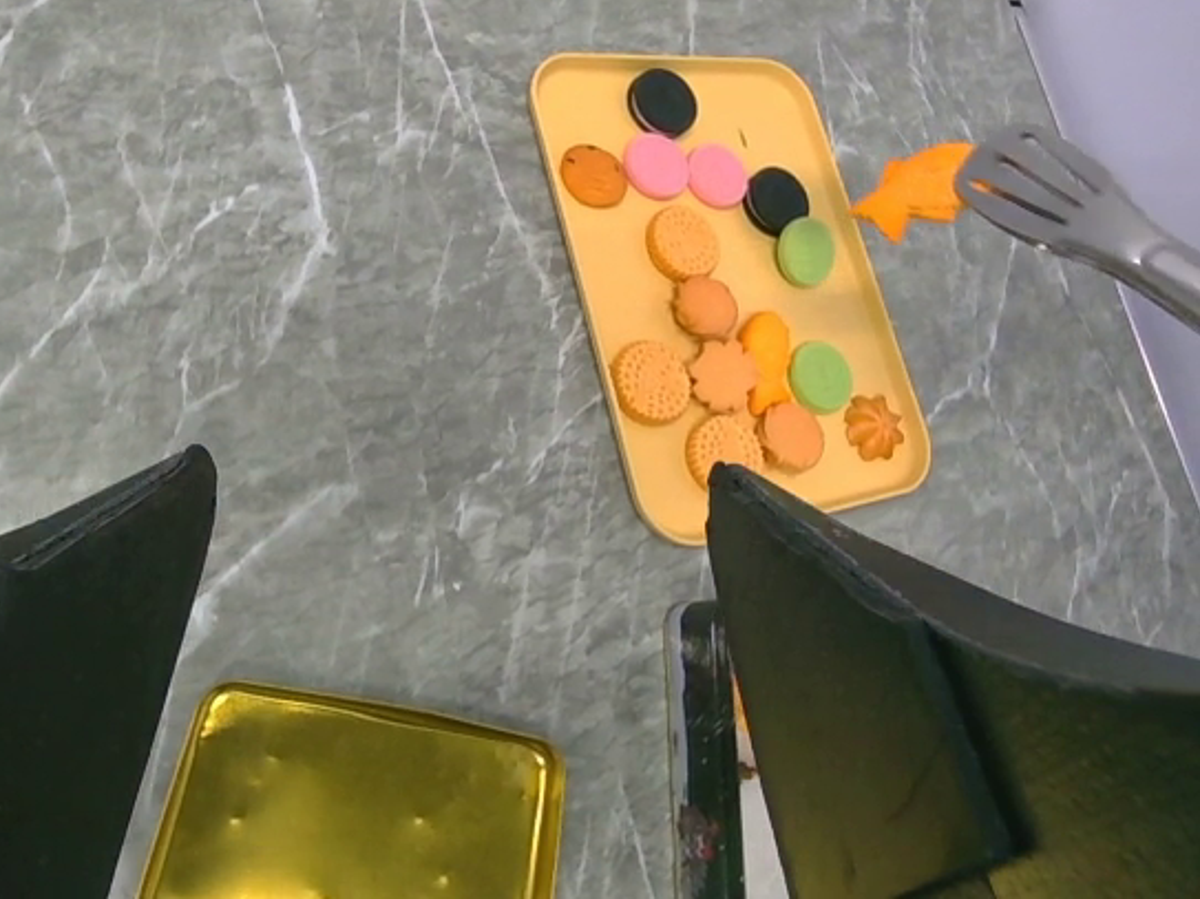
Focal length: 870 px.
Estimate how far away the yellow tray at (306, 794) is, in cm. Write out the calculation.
Physical size ≈ 17.7 cm
Edges: (171, 791), (562, 791)
Apparent size = 562 − 171 = 391 px
Distance from the camera = focal length × physical size ÷ apparent size = 870 × 17.7 ÷ 391 = 39.4 cm
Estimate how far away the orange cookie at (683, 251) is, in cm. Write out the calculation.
Physical size ≈ 4.7 cm
Edges: (673, 205), (689, 277)
Apparent size = √((689 − 673)² + (277 − 205)²) = 74 px
Distance from the camera = focal length × physical size ÷ apparent size = 870 × 4.7 ÷ 74 = 55.3 cm
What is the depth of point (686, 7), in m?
0.604
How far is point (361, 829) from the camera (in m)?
0.382
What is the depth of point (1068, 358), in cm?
64.4
